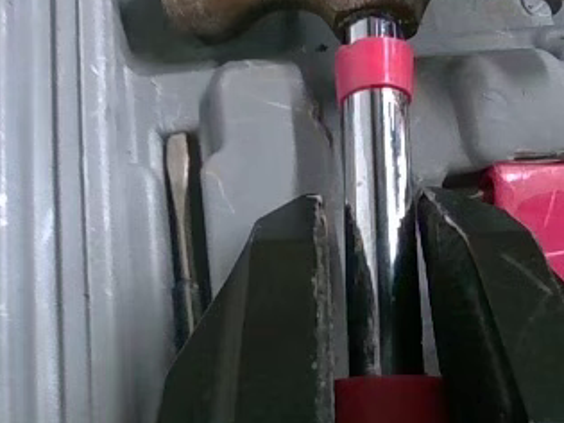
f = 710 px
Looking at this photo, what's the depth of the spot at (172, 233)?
I'd say 11.1 cm.
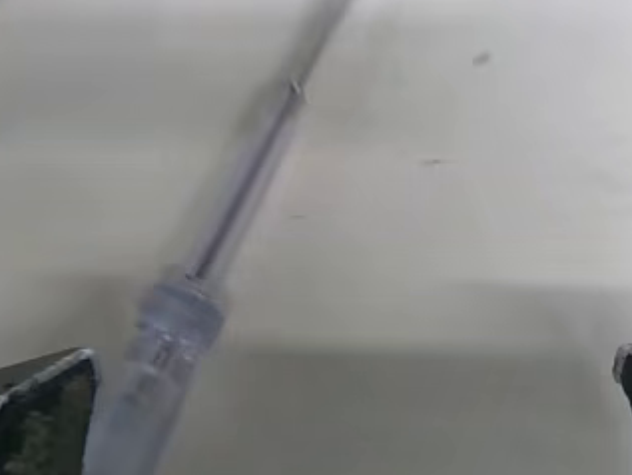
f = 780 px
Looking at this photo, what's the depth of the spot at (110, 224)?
I'd say 12.6 cm.
